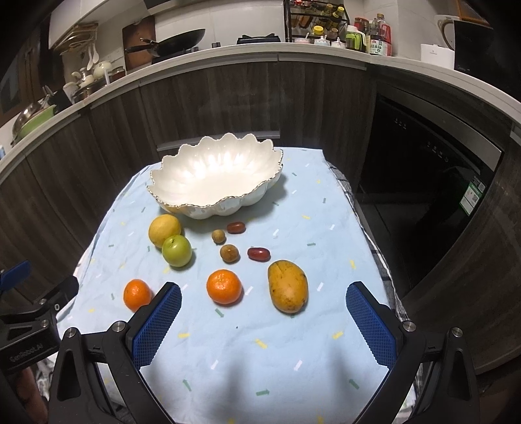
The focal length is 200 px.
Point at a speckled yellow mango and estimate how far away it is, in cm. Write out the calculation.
Location: (288, 281)
Edges: (269, 288), (307, 284)
Apparent span = √((307 - 269)² + (288 - 284)²) = 38 px
Real span ≈ 4.6 cm
Distance = focal length × real span / apparent span = 200 × 4.6 / 38 = 24.2 cm
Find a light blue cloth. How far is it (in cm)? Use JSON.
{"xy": [319, 371], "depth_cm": 17.7}
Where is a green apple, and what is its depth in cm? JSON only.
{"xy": [176, 249], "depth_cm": 27.0}
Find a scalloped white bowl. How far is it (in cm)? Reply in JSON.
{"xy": [214, 177], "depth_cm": 45.5}
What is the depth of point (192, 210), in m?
0.299
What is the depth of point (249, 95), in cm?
66.7
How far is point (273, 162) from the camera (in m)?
0.409
